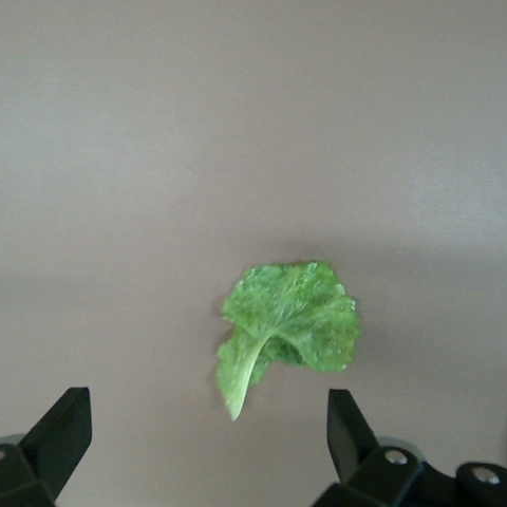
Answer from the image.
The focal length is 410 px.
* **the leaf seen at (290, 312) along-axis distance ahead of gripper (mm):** 233
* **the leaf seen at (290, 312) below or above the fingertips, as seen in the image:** above
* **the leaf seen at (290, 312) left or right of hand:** right
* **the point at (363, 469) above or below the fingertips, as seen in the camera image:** below
